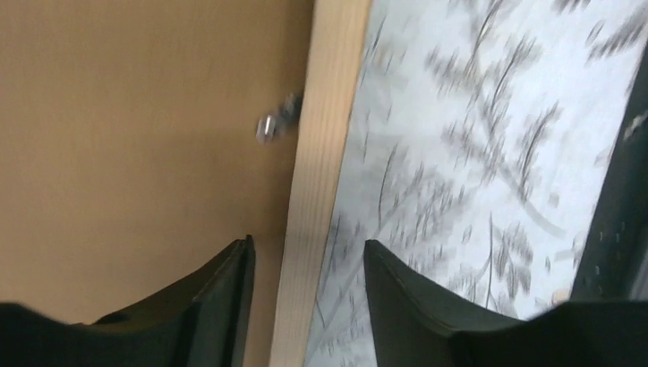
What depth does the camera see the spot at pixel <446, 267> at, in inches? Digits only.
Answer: 6.4
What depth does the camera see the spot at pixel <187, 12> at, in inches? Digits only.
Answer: 4.7
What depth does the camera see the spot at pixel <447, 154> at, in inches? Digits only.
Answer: 5.6
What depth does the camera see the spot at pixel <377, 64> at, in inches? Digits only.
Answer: 5.2
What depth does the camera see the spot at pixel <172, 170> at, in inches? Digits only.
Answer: 5.6
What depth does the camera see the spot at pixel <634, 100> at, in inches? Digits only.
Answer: 5.6
